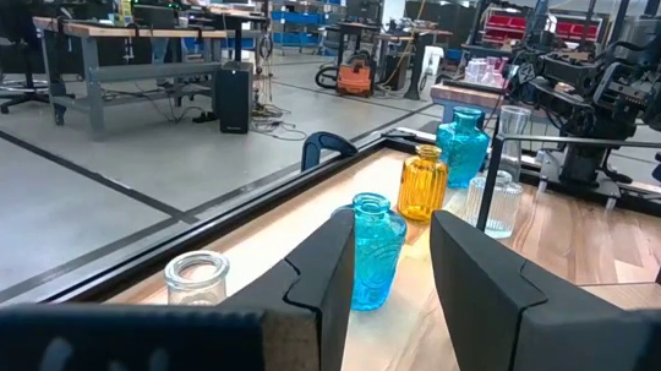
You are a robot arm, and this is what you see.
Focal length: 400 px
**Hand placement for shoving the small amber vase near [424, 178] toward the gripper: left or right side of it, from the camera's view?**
Right.

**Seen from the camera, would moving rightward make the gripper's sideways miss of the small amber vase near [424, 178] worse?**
No.

